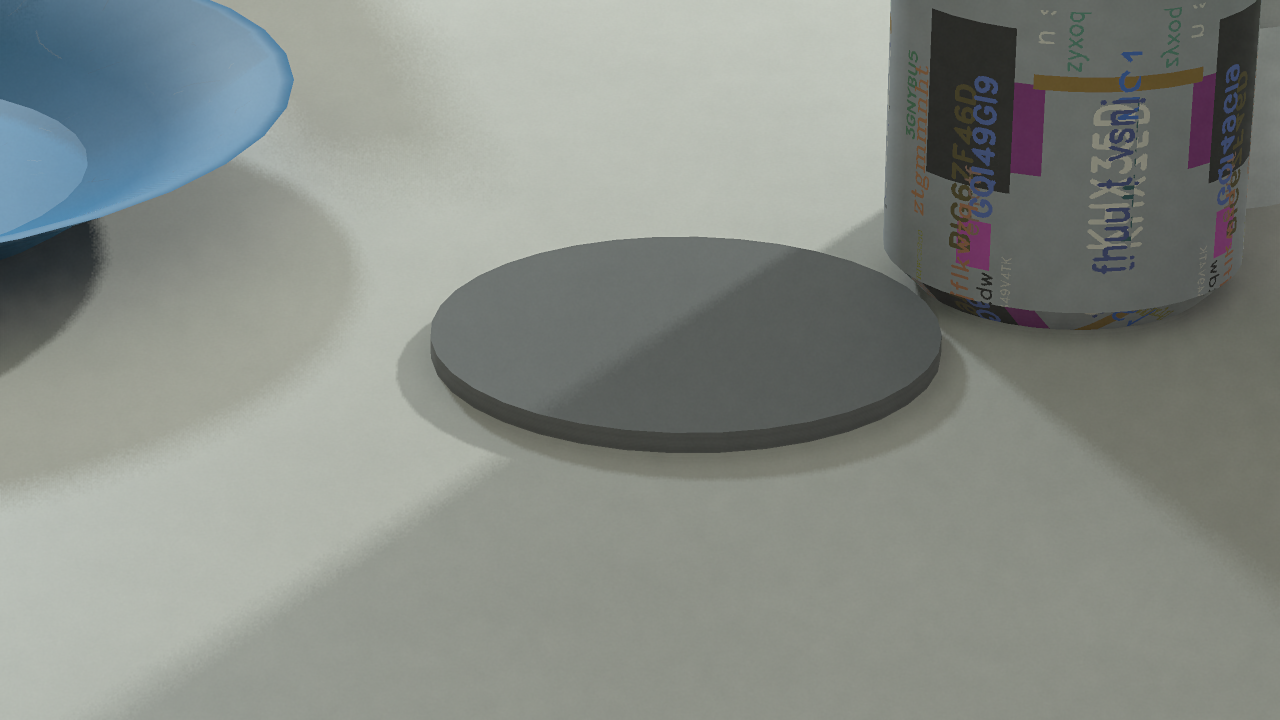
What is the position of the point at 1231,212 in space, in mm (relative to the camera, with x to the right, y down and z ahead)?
(115, -29, 689)

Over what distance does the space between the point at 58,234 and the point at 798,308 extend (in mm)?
160

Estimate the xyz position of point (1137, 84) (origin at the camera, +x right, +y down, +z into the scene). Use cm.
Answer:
(9.3, -5.2, 66.3)

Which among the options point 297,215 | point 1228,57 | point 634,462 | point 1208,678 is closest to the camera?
point 1208,678

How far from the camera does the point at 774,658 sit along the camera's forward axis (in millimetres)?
562

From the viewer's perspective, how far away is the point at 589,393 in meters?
0.649

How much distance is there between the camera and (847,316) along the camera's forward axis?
0.683 m

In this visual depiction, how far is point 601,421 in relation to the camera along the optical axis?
63.7 cm

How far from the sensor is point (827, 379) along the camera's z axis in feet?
2.149

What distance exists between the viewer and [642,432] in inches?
24.94

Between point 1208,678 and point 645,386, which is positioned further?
point 645,386

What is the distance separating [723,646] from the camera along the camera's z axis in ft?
1.856

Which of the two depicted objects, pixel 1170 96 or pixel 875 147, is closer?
pixel 1170 96

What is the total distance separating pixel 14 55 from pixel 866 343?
0.802 feet

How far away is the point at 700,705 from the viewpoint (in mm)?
548

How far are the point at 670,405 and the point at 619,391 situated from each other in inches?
0.44

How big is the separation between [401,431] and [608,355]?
1.81 inches
